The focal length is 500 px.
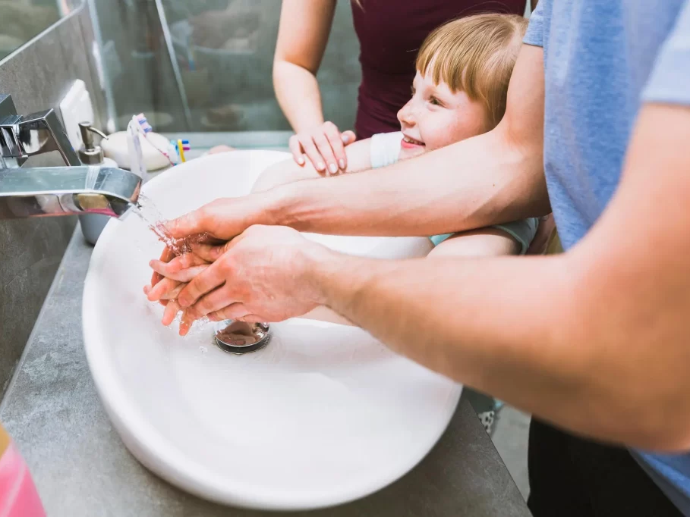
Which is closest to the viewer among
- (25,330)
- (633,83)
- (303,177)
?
(633,83)

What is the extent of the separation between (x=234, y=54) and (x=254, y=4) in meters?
0.15

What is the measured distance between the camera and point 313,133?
0.99 meters

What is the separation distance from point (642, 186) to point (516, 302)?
0.32 feet

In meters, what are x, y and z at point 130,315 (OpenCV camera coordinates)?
(-0.27, 0.07, 0.62)

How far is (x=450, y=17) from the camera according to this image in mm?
1046

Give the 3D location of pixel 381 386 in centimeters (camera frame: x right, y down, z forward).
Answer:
(5, 16, 62)

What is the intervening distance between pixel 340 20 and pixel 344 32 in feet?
0.11

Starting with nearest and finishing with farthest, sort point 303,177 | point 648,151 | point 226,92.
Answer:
point 648,151
point 303,177
point 226,92

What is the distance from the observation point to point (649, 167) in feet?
0.89

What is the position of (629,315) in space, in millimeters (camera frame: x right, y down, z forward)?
(156, 31, 275)

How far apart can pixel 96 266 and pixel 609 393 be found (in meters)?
0.56

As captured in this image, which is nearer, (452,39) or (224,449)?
(224,449)

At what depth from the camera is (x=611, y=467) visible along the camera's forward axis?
0.61 m

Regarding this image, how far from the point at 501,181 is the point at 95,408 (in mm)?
598

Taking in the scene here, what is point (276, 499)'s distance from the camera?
40 centimetres

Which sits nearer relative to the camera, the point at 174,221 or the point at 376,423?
the point at 376,423

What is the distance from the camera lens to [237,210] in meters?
0.68

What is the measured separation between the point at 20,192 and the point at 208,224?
0.79ft

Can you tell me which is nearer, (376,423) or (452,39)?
(376,423)

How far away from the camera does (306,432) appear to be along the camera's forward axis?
1.90 ft

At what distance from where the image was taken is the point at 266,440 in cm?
57

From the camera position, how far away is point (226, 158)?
900 mm
